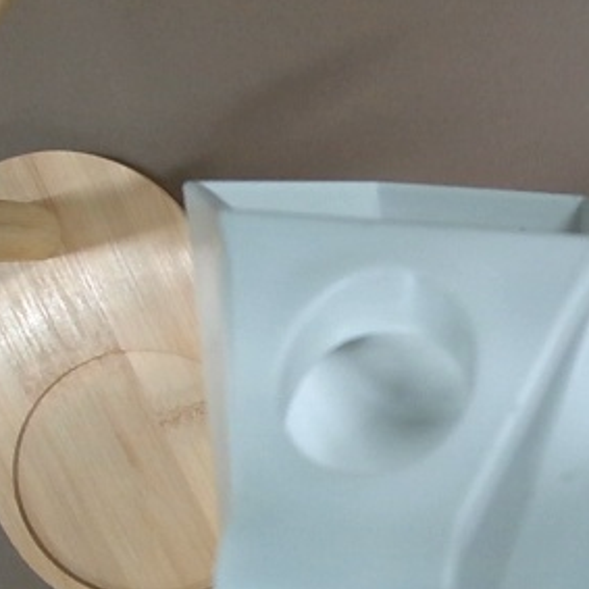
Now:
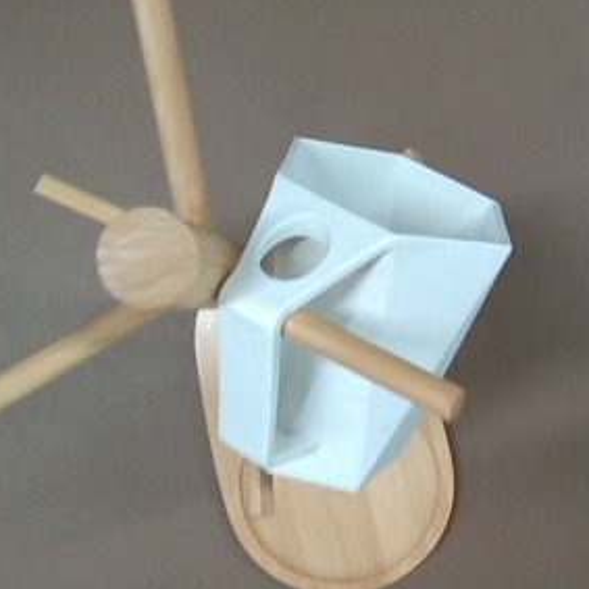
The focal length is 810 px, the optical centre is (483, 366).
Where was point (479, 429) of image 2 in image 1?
hidden
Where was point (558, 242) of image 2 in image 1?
[384, 117]
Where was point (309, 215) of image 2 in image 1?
moved
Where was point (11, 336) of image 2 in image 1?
out of view
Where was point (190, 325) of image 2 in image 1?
out of view
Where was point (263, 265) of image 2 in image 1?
moved
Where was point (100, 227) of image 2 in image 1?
out of view
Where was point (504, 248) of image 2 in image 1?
moved
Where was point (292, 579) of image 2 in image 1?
out of view
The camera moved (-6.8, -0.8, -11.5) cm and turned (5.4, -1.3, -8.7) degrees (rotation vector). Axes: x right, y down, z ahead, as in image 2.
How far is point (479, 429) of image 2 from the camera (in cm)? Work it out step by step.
Match in image 1: hidden, so can't triangulate
Estimated depth ≈ 50.0 cm
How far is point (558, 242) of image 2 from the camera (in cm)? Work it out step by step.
Match in image 1: (384, 117)
Lens distortion: small
Without the rotation = (384, 117) rotated by (-5.4, 1.3, 8.7) degrees = (437, 188)
Disparity in x = 437 − 558 = -121 px
Pixels from centre = 437 − 483 = -46 px
Depth = (focal length × move right − pixels from centre × move ahead) ÷ disparity = (810 × (-6.8) − (-46) × (-11.5)) ÷ (-121) = (-5508 − 529) ÷ (-121) = -6037 ÷ (-121) = 49.9 cm
